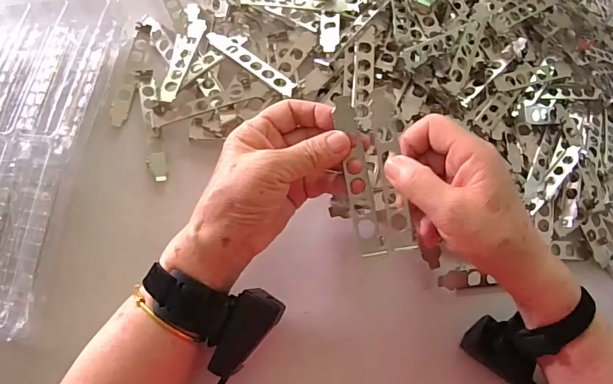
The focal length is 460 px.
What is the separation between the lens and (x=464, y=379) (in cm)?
35.0

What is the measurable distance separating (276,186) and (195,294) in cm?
9.4

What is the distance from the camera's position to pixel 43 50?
0.409 meters

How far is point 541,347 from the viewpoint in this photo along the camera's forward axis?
28.4 cm

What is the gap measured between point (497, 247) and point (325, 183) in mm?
140

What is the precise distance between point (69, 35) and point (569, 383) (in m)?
0.567

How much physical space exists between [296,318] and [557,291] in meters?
0.205

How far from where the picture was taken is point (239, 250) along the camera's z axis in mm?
320

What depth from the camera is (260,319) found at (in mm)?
317

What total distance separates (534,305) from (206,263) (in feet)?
0.762

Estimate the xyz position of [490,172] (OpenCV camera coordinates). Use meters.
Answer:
(0.122, -0.013, 0.283)

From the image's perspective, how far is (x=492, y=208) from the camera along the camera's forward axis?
275mm

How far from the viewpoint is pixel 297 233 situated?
39.0cm

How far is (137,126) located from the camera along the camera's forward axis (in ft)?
1.389

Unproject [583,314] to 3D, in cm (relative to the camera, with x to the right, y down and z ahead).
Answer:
(20.1, 8.5, 27.4)

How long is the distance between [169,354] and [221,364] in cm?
4.3

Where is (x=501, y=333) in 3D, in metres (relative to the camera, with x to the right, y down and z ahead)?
(0.156, 0.110, 0.323)

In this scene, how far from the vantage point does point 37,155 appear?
370mm
